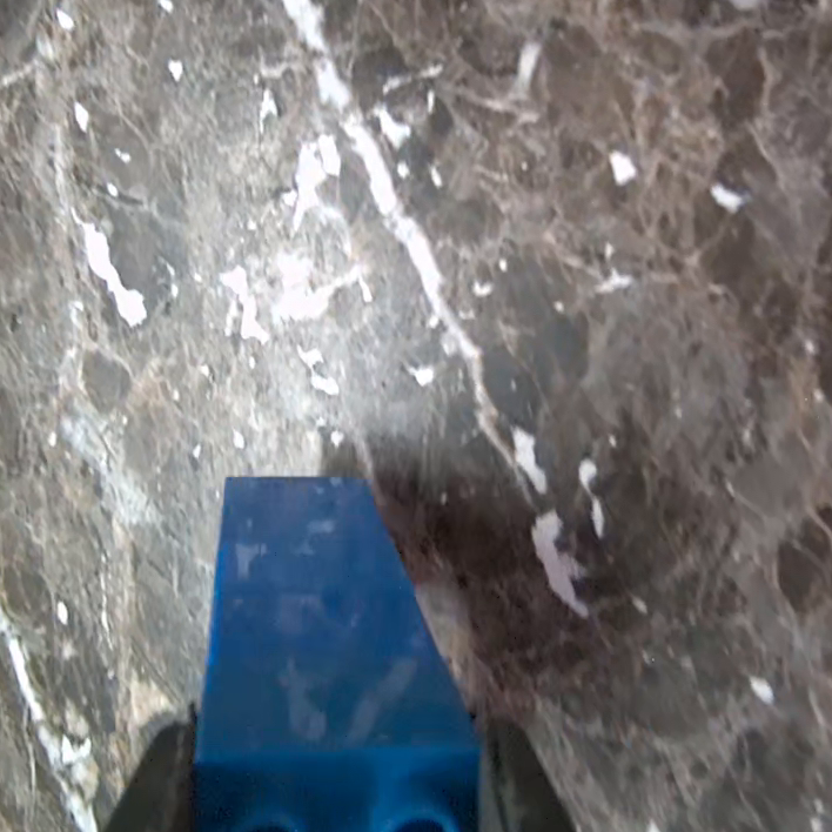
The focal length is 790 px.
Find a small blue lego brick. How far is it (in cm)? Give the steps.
Location: (331, 732)
Edges: (196, 736), (476, 736)
Size in the image = 476 - 196 = 280 px
Actual size: about 3.1 cm
Depth = focal length * actual size / size in the image = 790 * 3.1 / 280 = 8.7 cm
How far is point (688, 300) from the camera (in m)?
0.158
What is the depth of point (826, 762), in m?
0.152
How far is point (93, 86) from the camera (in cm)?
22.0
